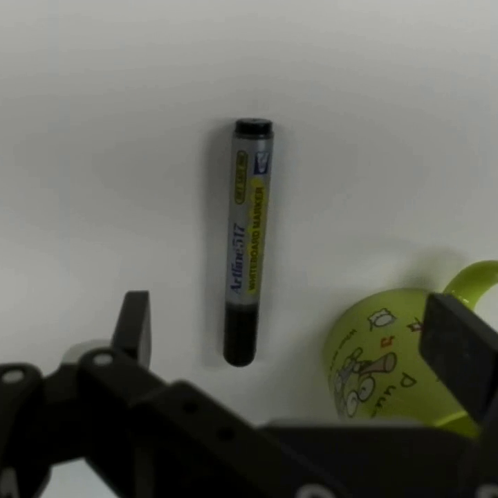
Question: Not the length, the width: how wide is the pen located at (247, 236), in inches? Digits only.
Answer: 0.7

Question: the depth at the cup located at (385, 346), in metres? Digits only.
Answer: 0.230

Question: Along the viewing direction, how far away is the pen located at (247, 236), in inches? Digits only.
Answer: 9.4

